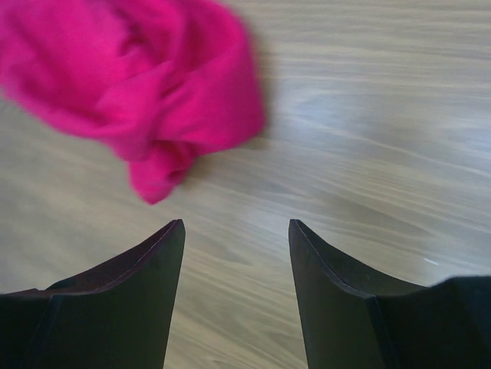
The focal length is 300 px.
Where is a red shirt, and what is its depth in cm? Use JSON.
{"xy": [146, 77], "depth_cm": 21.0}
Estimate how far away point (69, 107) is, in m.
0.242
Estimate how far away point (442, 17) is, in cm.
19.5
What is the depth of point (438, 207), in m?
0.212
